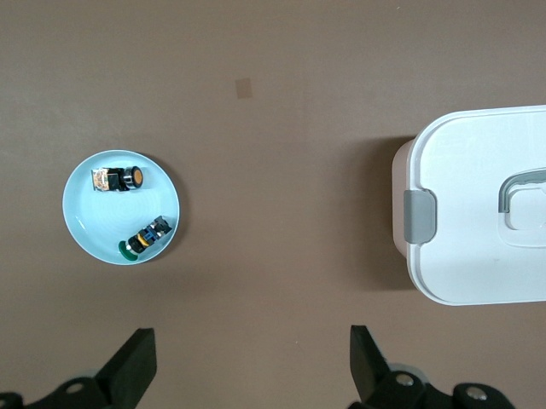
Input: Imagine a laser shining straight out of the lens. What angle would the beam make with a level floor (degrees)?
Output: around 82 degrees
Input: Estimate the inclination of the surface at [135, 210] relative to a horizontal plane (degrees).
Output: around 1 degree
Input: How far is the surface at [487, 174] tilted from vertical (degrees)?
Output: around 89 degrees
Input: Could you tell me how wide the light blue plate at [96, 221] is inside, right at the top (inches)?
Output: around 7 inches
